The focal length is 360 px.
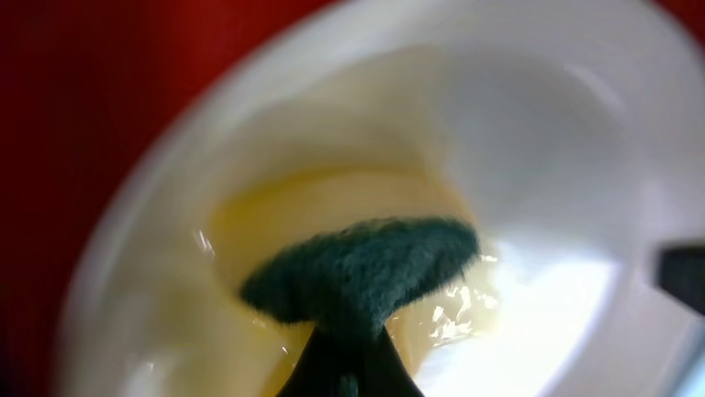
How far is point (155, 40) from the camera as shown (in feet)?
0.221

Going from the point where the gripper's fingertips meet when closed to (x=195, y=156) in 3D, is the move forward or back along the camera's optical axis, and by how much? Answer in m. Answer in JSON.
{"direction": "back", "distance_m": 0.020}

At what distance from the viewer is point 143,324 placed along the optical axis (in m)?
0.084

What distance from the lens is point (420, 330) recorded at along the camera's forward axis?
107mm

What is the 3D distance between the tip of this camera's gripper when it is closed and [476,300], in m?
0.042

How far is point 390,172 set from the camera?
3.56 inches

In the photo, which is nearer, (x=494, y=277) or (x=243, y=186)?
(x=243, y=186)

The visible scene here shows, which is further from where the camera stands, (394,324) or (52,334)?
(394,324)

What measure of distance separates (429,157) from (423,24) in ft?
0.102

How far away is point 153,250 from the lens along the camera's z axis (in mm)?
80

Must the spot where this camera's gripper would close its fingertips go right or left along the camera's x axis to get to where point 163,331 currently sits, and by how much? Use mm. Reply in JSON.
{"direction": "left", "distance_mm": 46}

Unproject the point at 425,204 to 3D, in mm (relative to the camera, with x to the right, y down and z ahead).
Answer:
(19, 1, 95)

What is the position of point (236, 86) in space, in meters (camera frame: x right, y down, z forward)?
(-0.024, -0.023, 0.073)

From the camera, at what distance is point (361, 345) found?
0.072 m

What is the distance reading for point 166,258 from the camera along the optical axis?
8.2cm

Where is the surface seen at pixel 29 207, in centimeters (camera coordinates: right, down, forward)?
(-6.3, 0.2, 6.9)

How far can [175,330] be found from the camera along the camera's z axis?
0.088m

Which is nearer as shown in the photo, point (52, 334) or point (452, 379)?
point (52, 334)

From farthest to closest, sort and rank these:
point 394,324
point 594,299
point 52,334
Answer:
point 594,299 → point 394,324 → point 52,334

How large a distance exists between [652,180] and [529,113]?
5.6 centimetres

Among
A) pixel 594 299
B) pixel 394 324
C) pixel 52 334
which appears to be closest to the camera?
pixel 52 334

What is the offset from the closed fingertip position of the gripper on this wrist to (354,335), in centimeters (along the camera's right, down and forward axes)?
(0.1, -0.6, -2.2)

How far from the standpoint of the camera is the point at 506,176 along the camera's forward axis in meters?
0.100

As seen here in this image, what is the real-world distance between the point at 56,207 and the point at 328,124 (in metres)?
0.058

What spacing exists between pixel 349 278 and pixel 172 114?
0.166 ft

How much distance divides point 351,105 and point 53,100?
5.7cm

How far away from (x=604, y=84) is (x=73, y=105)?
0.125 metres
